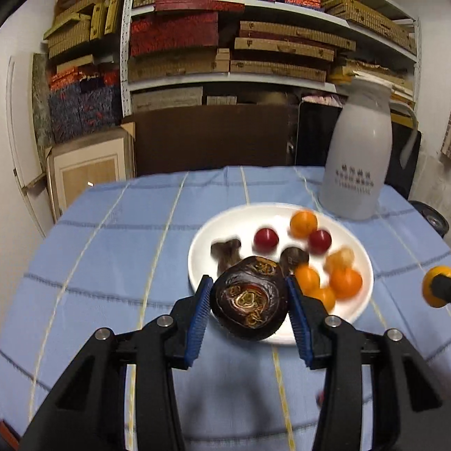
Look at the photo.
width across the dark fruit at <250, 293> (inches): 1.6
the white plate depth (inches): 14.3
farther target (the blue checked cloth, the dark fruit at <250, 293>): blue checked cloth
